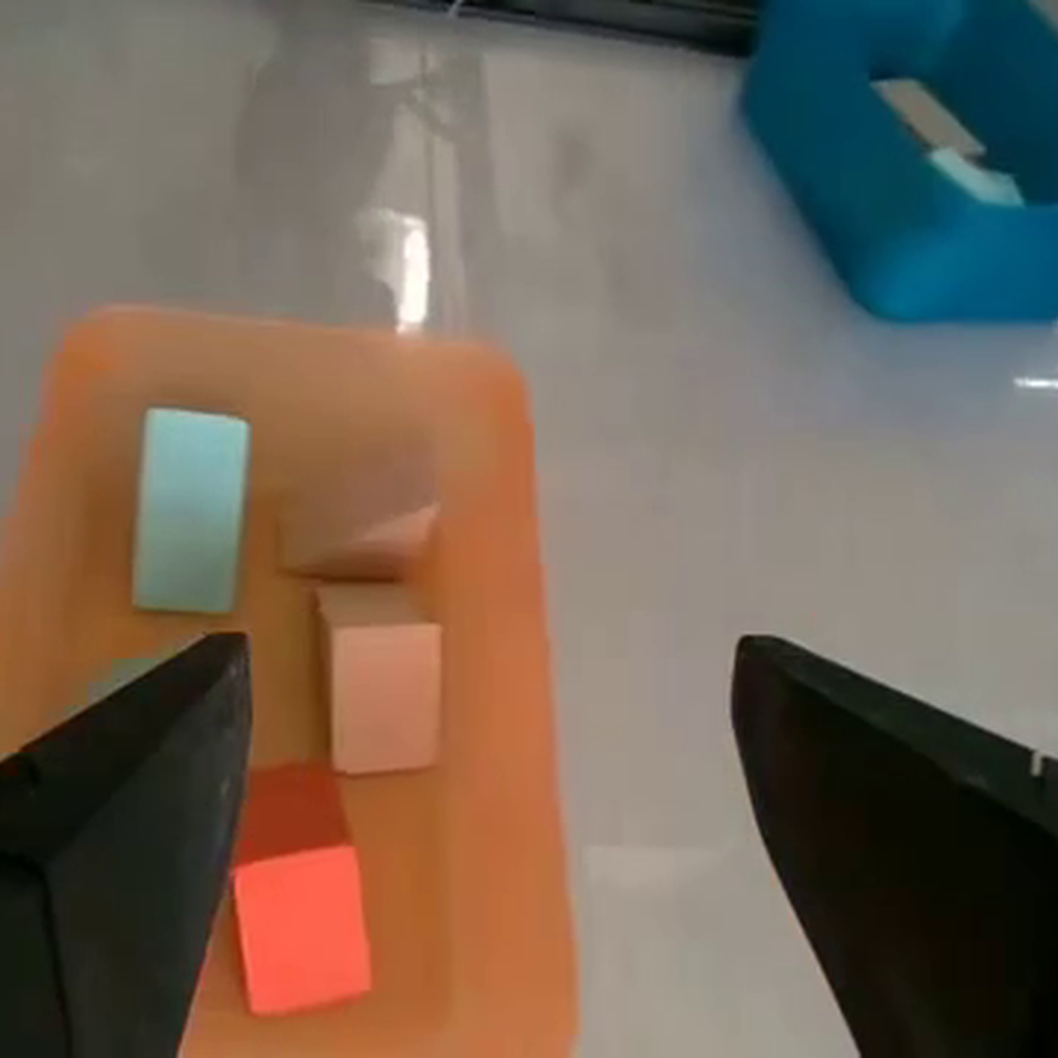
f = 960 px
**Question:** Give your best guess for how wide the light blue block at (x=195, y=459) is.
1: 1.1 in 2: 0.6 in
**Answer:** 1

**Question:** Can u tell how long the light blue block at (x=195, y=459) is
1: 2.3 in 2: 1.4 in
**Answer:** 1

